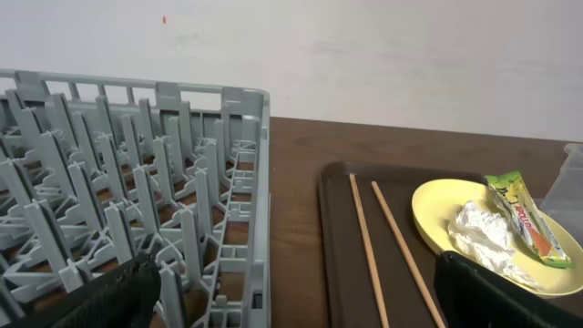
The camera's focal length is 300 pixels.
- Camera view: the yellow plate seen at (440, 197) left or right of the gripper?
= right
